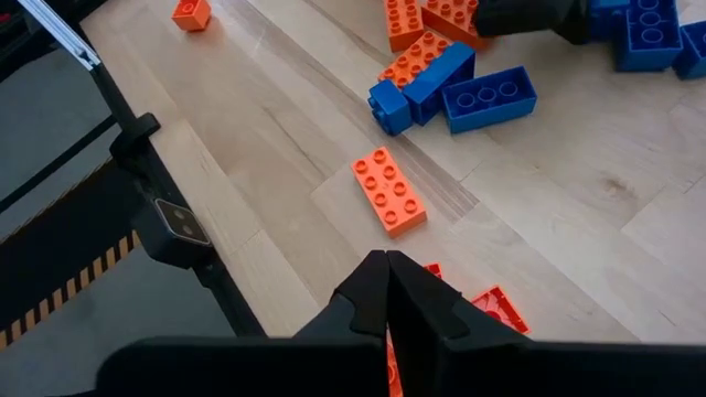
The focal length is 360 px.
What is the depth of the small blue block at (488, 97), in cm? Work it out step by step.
Real size ≈ 3.8 cm
Endpoints: (483, 76), (495, 123)
Apparent size = sqrt((495 - 483)^2 + (123 - 76)^2) = 49 px
Distance from the camera = focal length * real size / apparent size = 360 * 3.8 / 49 = 27.9 cm
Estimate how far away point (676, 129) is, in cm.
24.9
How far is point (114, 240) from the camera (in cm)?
137.5
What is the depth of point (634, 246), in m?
0.229
